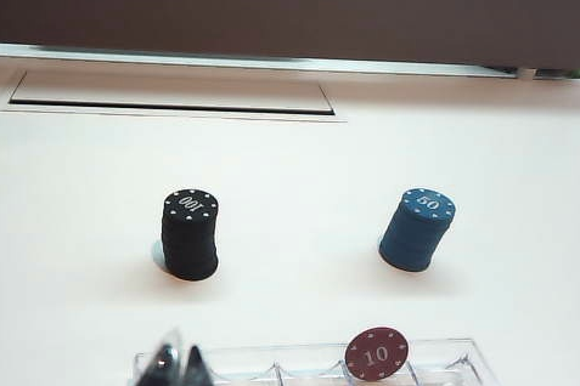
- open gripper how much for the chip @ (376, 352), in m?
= 0.039
